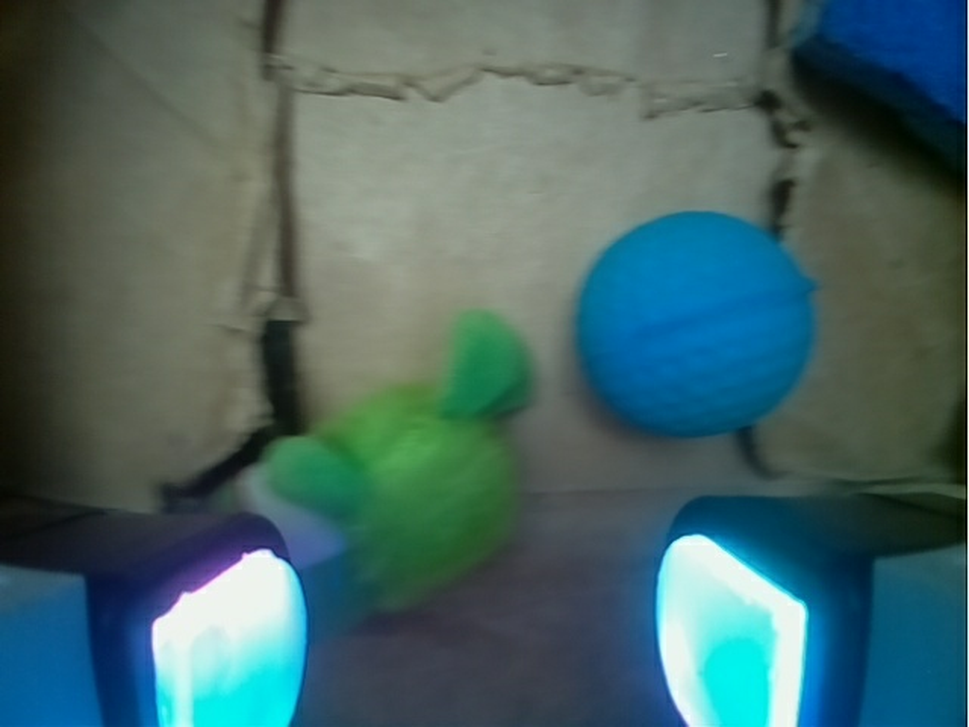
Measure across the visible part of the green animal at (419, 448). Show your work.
Physical size: about 3.5 cm
Edge pixels: (381, 392), (491, 553)
Size in the image = sqrt((491 - 381)^2 + (553 - 392)^2) = 195 px
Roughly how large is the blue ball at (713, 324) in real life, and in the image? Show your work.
Physical size: about 3.7 cm
Edge pixels: (577, 324), (813, 324)
Size in the image = 813 - 577 = 236 px
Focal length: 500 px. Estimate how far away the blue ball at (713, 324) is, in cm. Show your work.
Depth = focal length * physical size / size in the image = 500 * 3.7 / 236 = 7.8 cm
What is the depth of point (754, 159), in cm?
10.1
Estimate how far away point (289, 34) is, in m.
0.099
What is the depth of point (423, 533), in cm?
8.2
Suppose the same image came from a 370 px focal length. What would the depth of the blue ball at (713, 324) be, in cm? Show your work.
Depth = focal length * physical size / size in the image = 370 * 3.7 / 236 = 5.8 cm
